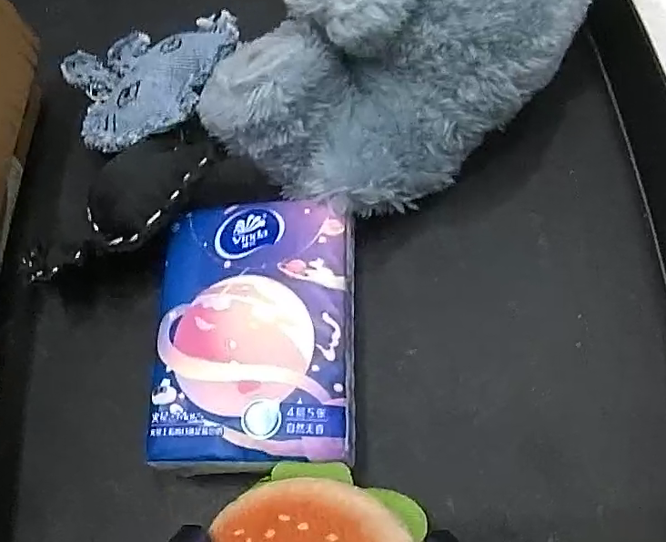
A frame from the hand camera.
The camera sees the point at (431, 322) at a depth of 18 centimetres.
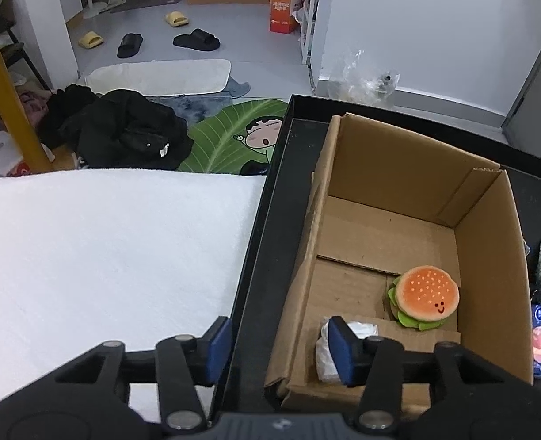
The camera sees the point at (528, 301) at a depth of 15 centimetres.
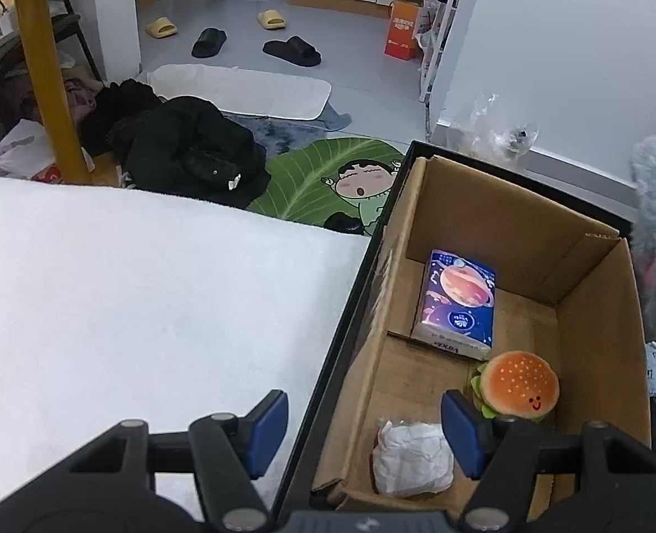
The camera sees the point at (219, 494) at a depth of 7 centimetres.
